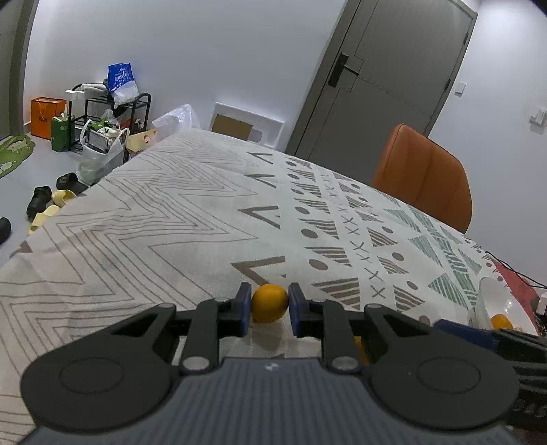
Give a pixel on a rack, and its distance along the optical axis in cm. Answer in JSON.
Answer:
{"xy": [102, 113], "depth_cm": 136.3}

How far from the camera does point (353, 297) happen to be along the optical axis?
204 mm

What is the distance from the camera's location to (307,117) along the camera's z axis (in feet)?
4.886

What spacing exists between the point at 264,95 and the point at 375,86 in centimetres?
71.2

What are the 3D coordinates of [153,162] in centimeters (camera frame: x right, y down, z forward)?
(-14.0, -7.8, 27.2)

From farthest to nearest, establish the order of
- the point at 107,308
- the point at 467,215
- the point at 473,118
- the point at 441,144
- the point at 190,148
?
the point at 441,144
the point at 473,118
the point at 467,215
the point at 190,148
the point at 107,308

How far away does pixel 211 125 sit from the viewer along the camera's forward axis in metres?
1.487

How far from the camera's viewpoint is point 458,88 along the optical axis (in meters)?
1.145

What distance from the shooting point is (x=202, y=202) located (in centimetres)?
24.2

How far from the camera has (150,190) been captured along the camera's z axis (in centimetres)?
22.7

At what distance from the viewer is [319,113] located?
4.822ft

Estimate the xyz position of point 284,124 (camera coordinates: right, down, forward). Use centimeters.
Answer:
(8.0, -65.5, 151.5)

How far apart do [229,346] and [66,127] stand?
204.4 cm

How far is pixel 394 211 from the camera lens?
41.1 cm

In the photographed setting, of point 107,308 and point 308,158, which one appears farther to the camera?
point 308,158

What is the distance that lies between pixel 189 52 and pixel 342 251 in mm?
1621

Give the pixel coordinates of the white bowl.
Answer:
[489, 294]

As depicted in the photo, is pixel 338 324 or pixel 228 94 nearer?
pixel 338 324

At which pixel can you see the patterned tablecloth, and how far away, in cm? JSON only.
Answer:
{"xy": [170, 223], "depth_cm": 20.1}

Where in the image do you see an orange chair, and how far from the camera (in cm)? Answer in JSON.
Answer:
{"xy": [424, 174], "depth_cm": 70.5}

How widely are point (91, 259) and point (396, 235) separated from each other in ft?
1.153
